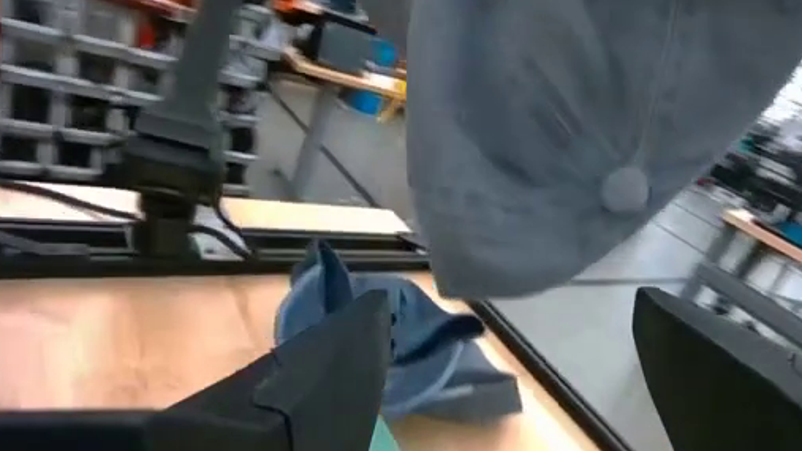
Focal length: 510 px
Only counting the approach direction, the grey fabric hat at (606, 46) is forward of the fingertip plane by 8.5 centimetres.
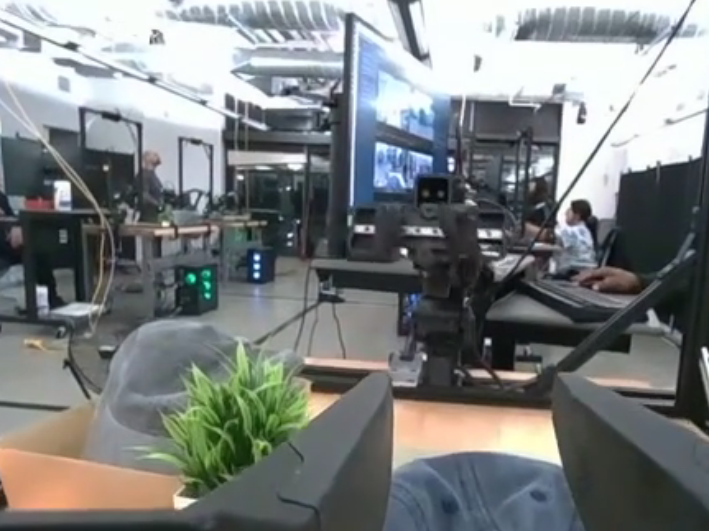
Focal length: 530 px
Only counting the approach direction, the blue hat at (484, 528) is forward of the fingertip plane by 13.5 centimetres.
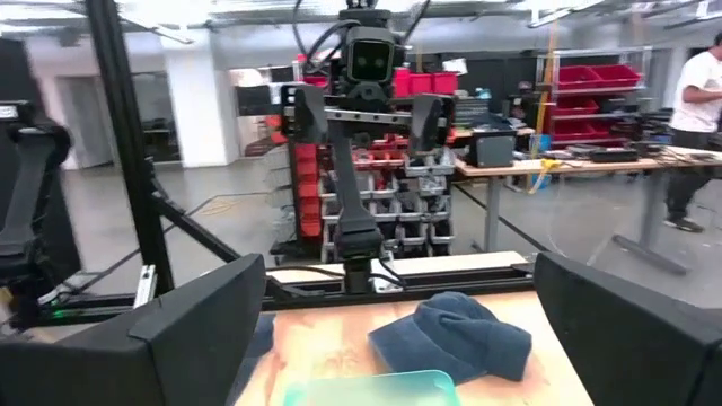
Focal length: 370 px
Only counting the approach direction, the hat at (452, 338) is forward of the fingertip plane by 31.5 centimetres.
